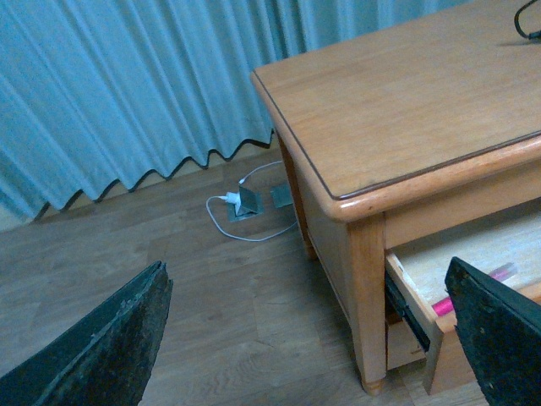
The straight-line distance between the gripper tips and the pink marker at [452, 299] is 4.4 cm.
